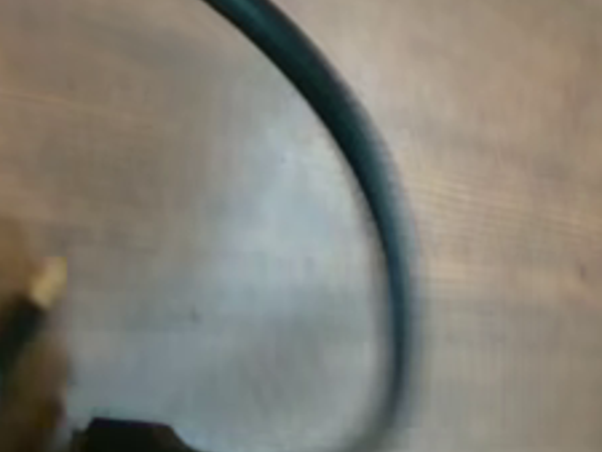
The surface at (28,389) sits 8.6 inches from the camera.
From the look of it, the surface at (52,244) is 8.3 inches from the camera.
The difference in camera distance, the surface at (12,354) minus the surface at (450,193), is -3.2 inches.
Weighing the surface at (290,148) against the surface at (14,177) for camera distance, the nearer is the surface at (14,177).
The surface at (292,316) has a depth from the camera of 10.4 inches.
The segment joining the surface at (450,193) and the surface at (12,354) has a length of 5.8 inches.
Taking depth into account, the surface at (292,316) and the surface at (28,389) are 3.1 inches apart.
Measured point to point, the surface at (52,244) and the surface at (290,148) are 2.7 inches apart.
